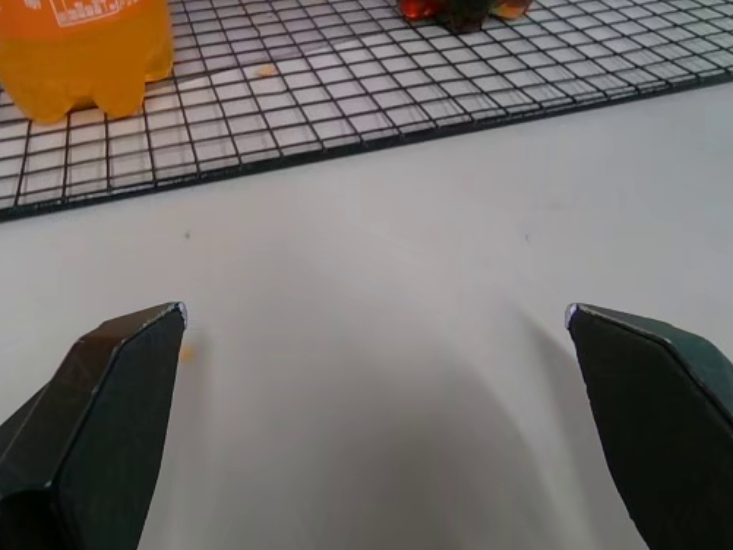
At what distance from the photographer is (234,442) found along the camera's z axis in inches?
4.36

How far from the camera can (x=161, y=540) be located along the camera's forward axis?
0.096 metres

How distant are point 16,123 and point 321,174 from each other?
11.2 cm

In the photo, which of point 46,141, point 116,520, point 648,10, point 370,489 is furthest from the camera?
point 648,10

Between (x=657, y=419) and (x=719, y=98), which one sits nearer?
(x=657, y=419)

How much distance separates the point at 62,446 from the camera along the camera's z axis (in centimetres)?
5.9

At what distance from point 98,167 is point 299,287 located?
0.086 metres

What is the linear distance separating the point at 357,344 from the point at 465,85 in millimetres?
129

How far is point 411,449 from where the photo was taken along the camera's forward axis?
111mm

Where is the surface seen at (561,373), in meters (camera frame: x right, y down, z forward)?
(0.041, 0.021, 0.125)

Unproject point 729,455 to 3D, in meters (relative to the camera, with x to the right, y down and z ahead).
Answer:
(0.040, 0.020, 0.065)

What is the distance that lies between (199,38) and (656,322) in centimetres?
22.4

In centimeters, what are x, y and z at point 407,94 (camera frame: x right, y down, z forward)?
(1.5, -6.5, 21.2)

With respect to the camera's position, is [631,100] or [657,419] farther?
[631,100]

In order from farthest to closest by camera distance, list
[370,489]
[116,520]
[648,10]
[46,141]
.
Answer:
1. [648,10]
2. [46,141]
3. [370,489]
4. [116,520]

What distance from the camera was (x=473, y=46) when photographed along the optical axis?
23.9 centimetres

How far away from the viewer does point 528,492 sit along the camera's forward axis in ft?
0.345

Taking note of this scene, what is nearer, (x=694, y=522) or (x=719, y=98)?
(x=694, y=522)

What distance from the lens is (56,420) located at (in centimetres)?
6.2

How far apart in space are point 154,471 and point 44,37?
0.142 metres

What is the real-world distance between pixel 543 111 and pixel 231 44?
0.130m

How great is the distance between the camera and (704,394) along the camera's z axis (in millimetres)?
70

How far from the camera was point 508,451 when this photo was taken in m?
0.111
